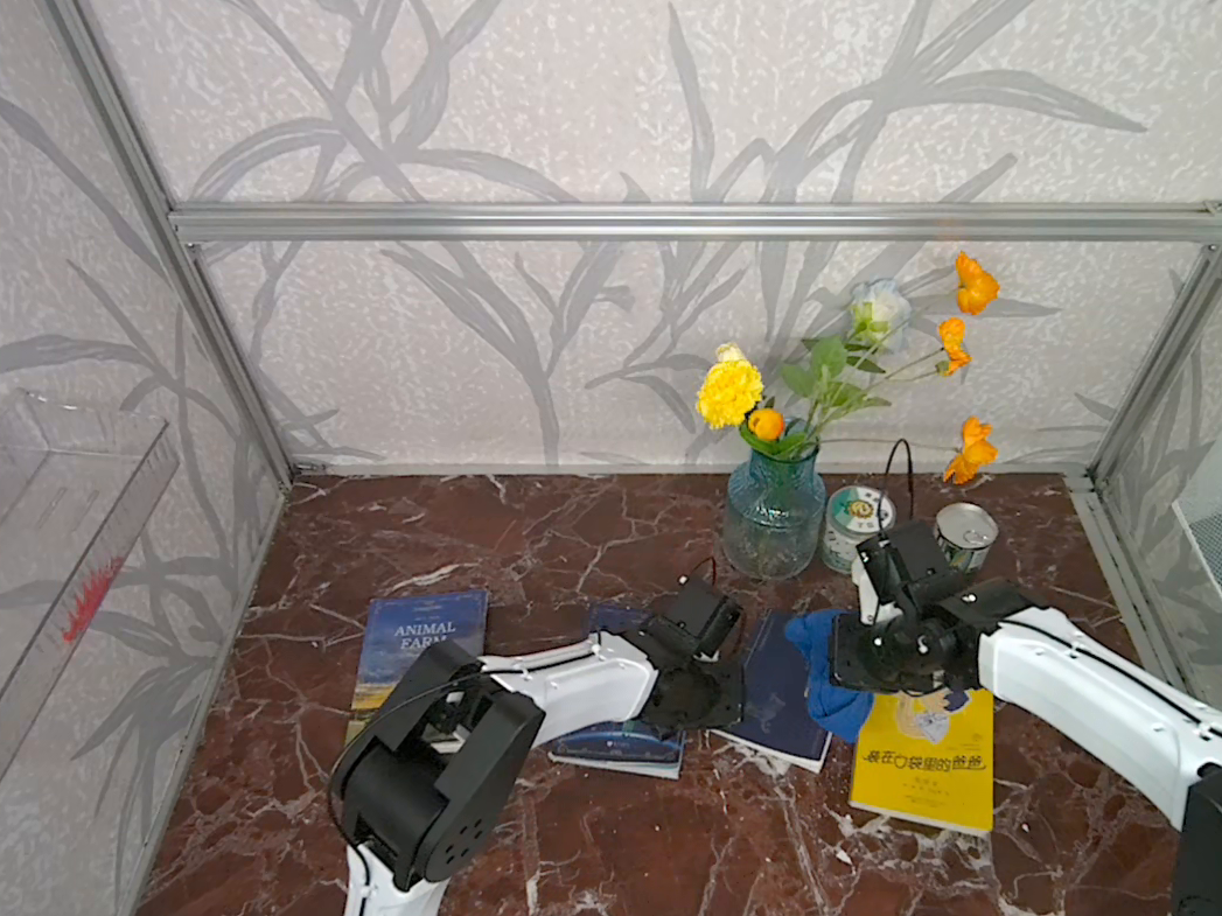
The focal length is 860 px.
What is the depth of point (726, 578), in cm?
111.7
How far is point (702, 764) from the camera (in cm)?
95.3
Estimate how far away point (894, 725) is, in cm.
96.0
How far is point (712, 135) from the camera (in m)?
0.915
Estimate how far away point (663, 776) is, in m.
0.933
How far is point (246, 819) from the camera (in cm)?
91.1
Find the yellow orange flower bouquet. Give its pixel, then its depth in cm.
(829, 375), 94.6 cm
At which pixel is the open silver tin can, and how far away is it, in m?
(962, 539), 1.090 m
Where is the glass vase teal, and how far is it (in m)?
(770, 516), 1.030 m
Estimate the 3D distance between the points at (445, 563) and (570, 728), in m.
0.559
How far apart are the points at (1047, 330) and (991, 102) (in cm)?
32.7
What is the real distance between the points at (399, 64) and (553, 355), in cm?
37.8
